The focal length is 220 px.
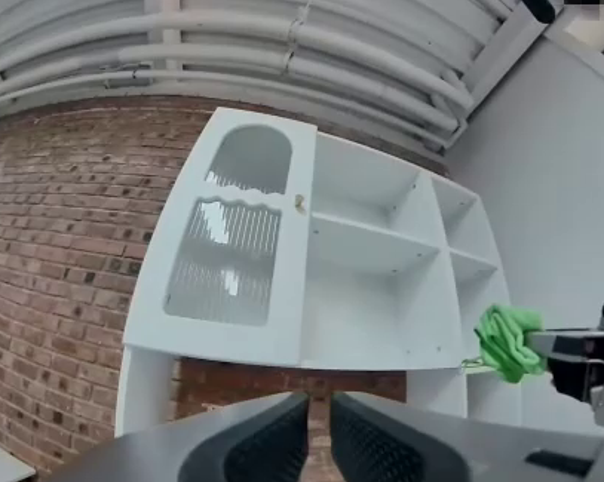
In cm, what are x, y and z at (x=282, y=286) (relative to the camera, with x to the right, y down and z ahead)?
(-3.5, 8.2, 39.6)

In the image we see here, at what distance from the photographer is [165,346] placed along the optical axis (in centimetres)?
30.6

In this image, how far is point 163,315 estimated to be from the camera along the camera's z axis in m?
0.330

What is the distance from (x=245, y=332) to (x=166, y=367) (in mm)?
293

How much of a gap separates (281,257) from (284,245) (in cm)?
2.6

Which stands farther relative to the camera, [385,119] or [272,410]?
[385,119]

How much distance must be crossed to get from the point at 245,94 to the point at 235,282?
126.2 centimetres

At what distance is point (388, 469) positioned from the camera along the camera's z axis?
51 mm

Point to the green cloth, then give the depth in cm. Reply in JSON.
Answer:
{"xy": [509, 343], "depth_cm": 18.7}

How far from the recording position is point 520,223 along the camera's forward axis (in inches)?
32.73

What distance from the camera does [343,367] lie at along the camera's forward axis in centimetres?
36.2

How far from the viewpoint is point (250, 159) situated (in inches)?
21.50

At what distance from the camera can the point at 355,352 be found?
0.608 metres

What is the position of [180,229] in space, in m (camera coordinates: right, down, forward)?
(-0.233, -0.028, 0.412)

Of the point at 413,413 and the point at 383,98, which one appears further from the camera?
the point at 383,98

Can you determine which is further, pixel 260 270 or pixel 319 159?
pixel 319 159

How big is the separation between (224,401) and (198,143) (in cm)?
69.9

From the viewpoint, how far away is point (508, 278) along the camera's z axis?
2.731 feet
